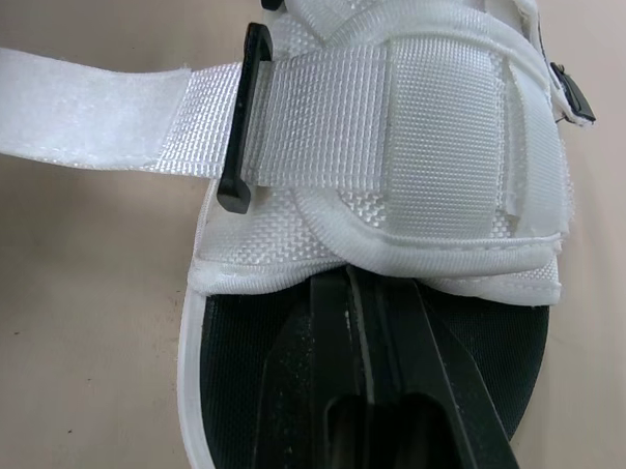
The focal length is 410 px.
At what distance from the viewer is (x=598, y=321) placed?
0.15m

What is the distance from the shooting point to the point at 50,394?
8.8 cm

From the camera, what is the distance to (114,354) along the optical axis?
9.4cm

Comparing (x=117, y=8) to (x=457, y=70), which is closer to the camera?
(x=457, y=70)

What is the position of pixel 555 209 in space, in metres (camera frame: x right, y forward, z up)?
(0.051, 0.083, 0.005)

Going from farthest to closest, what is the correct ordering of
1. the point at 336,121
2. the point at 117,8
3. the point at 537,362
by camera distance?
the point at 117,8
the point at 537,362
the point at 336,121

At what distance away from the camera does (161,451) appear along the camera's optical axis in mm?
89

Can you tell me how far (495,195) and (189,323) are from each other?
0.07m

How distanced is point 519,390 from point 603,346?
2.62 inches

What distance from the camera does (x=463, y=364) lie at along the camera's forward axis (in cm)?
6.1

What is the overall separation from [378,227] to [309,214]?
0.043 feet

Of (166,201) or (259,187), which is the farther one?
(166,201)

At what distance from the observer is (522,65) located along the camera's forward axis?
0.09 metres

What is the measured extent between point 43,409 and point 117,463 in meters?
0.02

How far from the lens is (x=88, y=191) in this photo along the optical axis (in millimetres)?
107

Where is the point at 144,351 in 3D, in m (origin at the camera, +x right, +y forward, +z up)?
(-0.041, 0.097, -0.028)

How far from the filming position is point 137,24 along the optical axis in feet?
0.44

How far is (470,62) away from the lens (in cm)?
7.8

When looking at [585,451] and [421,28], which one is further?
[585,451]

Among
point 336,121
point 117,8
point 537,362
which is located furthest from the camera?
point 117,8

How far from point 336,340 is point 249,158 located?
38 millimetres

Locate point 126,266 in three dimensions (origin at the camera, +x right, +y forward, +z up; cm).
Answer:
(-4.8, 10.3, -0.8)
